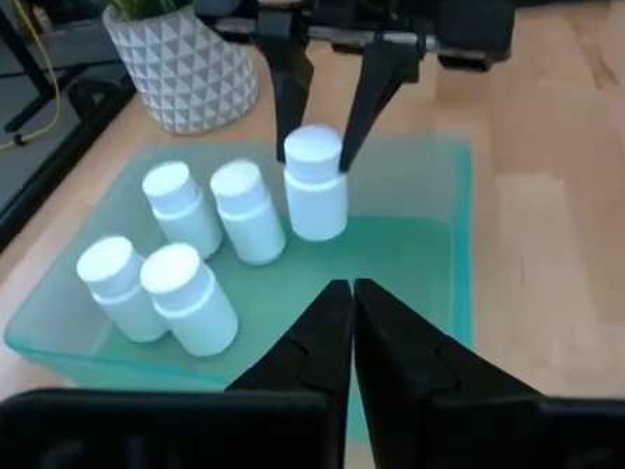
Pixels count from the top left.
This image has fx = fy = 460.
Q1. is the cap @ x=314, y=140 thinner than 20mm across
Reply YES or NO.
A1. NO

